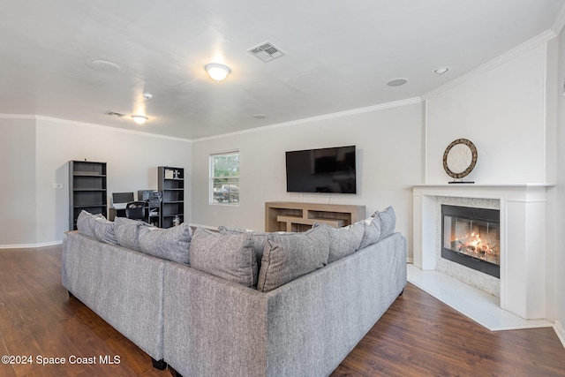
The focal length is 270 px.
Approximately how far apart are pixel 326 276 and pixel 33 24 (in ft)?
10.3

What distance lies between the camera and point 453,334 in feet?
7.13

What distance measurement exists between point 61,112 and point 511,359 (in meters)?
7.00

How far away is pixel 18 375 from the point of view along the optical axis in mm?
1669

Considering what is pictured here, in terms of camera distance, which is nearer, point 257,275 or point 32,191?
point 257,275

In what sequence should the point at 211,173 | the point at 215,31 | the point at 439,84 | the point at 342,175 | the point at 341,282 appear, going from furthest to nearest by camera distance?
the point at 211,173 → the point at 342,175 → the point at 439,84 → the point at 215,31 → the point at 341,282

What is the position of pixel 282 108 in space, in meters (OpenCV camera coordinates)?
(-0.01, -1.41, 4.68)

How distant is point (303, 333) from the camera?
1386 millimetres

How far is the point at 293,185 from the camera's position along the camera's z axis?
550cm

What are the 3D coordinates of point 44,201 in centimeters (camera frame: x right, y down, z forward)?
(-477, 27, 533)

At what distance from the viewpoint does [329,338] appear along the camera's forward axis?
63.0 inches

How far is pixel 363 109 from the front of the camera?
4656mm

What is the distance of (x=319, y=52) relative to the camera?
2.74 metres

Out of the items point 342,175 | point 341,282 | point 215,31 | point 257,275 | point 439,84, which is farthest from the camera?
point 342,175

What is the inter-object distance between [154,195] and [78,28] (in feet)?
15.2

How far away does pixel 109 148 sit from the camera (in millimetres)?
6172

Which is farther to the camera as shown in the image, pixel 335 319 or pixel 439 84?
pixel 439 84

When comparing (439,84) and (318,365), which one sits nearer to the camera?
(318,365)

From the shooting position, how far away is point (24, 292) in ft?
9.62

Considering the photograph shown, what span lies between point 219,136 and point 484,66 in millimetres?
5668

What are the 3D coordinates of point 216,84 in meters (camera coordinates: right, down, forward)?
(-0.89, -1.40, 3.58)

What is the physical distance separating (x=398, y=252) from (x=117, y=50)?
3.53 meters

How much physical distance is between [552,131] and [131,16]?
3808 millimetres
